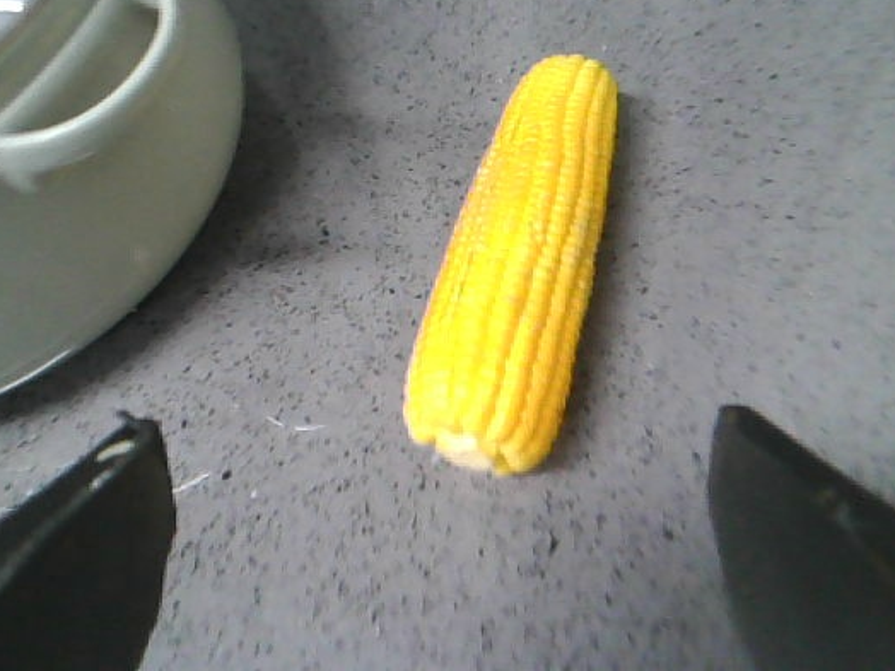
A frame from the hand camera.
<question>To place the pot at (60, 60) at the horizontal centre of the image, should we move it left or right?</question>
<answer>Right.</answer>
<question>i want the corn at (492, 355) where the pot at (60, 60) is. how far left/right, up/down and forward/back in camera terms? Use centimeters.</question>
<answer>Left by 12.2 cm, up by 8.5 cm, back by 1.4 cm.</answer>
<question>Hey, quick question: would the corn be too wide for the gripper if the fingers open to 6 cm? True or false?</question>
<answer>False.</answer>
